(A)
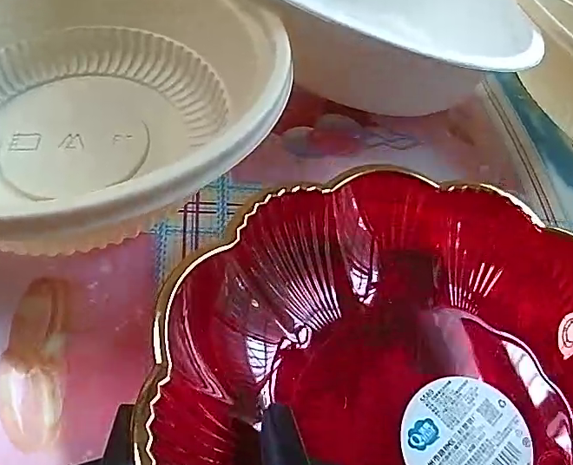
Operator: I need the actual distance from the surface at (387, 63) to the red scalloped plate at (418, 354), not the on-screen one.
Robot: Approximately 9.4 cm
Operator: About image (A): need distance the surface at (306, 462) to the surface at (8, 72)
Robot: Approximately 18.5 cm
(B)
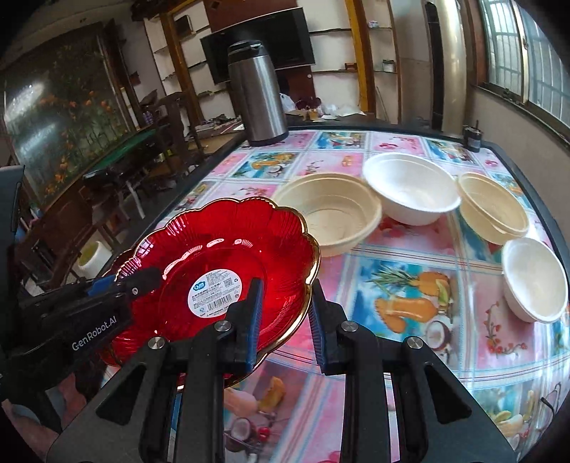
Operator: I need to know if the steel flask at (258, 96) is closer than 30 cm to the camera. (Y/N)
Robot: N
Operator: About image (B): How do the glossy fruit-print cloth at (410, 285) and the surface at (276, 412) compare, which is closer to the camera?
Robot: The surface at (276, 412)
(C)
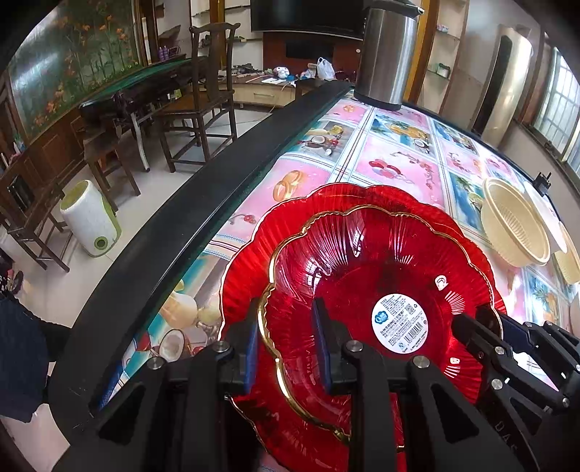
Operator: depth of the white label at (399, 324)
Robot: Approximately 13.0 cm
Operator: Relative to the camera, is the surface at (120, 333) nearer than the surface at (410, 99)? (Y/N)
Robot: Y
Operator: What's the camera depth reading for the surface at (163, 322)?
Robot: Approximately 14.0 cm
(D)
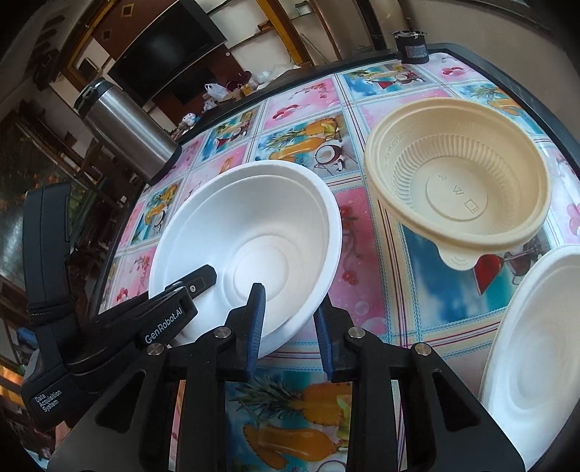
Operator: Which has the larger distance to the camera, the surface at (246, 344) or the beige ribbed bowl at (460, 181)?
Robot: The beige ribbed bowl at (460, 181)
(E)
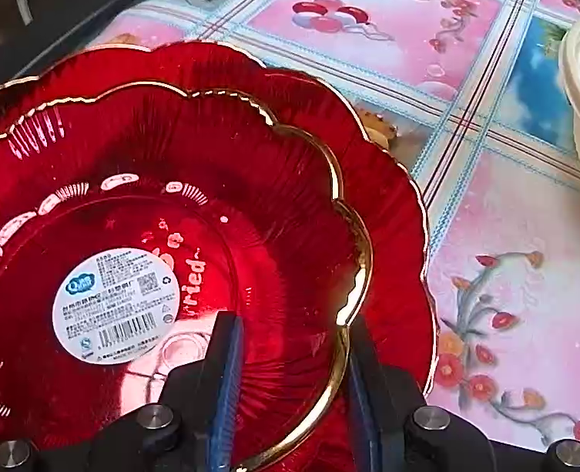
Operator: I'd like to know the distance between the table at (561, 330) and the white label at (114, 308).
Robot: Approximately 15.9 cm
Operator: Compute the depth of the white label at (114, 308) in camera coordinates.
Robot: Approximately 14.7 cm
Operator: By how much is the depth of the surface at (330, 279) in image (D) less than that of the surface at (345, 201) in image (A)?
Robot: 5.4 cm
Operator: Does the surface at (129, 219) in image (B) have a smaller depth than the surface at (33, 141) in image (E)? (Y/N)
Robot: N
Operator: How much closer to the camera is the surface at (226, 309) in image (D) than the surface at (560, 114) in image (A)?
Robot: 6.8 cm
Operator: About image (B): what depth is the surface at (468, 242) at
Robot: Approximately 22.6 cm
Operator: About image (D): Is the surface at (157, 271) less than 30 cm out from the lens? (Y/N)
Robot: Y
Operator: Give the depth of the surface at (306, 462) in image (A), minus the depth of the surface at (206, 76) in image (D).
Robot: -162.5 cm
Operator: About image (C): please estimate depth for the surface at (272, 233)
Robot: Approximately 13.7 cm
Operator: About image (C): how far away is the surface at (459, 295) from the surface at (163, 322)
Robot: Approximately 22.5 cm
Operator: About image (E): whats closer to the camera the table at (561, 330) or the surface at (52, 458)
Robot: The surface at (52, 458)
